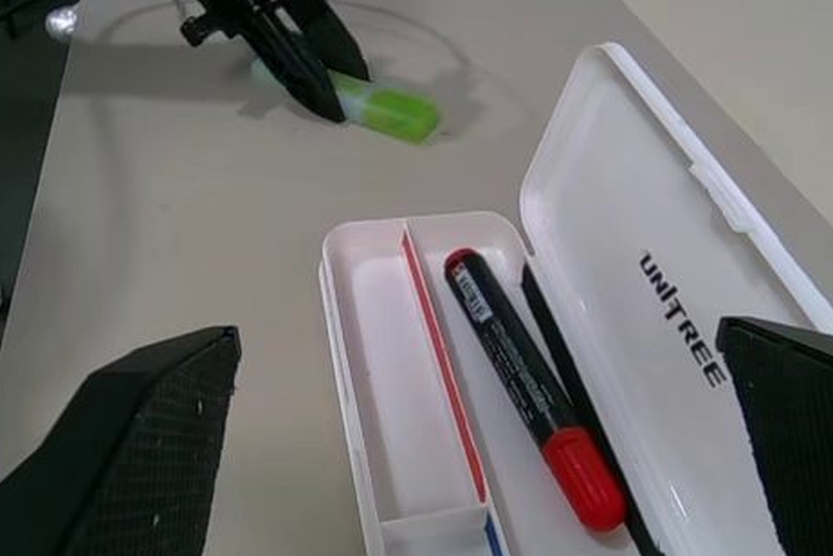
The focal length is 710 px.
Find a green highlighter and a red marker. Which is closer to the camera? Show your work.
Green highlighter: at (397, 114), depth: about 37.5 cm
Red marker: at (567, 444), depth: about 24.4 cm
Comparison: 24.4 < 37.5
Closer to the camera: red marker
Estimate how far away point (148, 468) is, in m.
0.070
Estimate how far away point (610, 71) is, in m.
0.257
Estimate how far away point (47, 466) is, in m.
0.062
